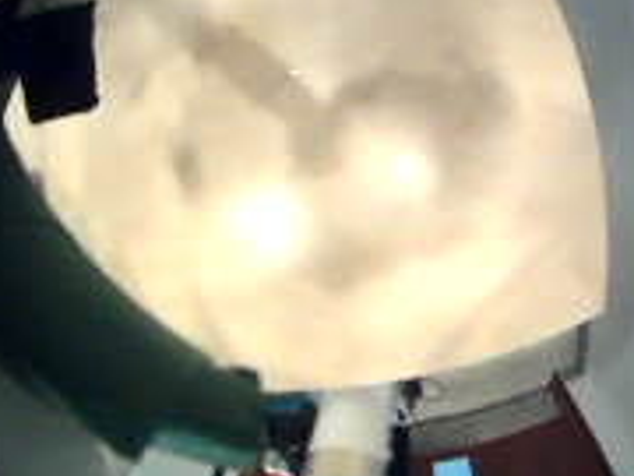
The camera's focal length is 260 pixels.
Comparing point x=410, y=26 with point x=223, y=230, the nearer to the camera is point x=410, y=26.
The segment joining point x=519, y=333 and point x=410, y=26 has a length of 0.326 m.
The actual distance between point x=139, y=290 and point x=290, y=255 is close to 0.258 m.
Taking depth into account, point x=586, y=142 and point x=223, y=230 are 0.365 m apart.
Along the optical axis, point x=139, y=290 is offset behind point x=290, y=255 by 0.093 m.
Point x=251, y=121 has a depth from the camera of 0.228 m.
